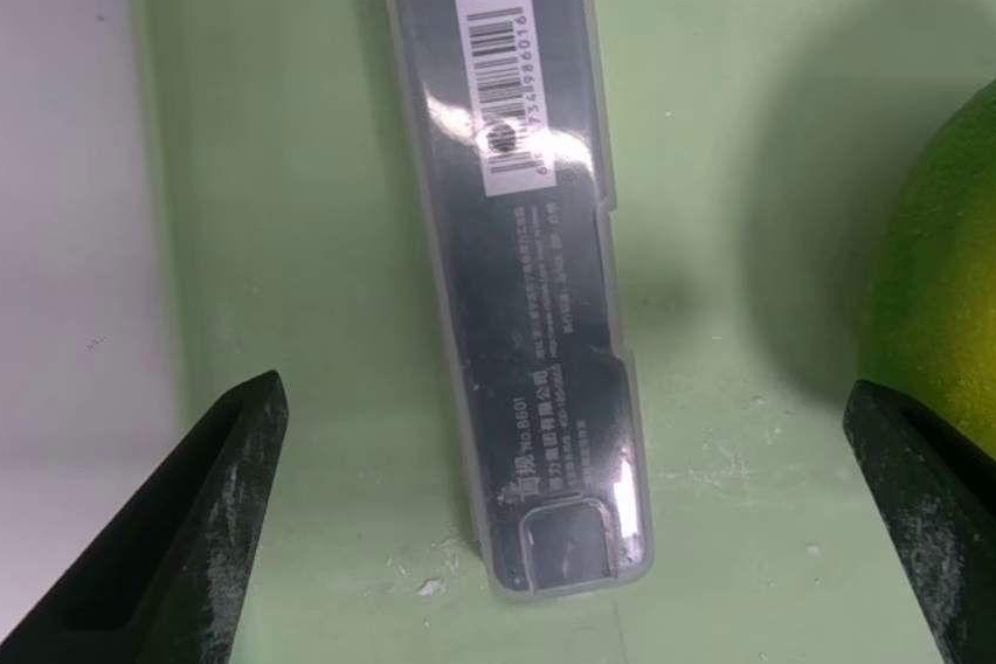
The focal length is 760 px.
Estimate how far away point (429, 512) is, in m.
0.167
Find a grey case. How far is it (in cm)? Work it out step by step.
Pixel: (523, 303)
Edge pixels: (441, 301), (612, 278)
Apparent size = √((612 − 441)² + (301 − 278)²) = 173 px
Physical size ≈ 3.3 cm
Depth = focal length × physical size / apparent size = 760 × 3.3 / 173 = 14.5 cm
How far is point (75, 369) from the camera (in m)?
0.155
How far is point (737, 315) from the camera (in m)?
0.162
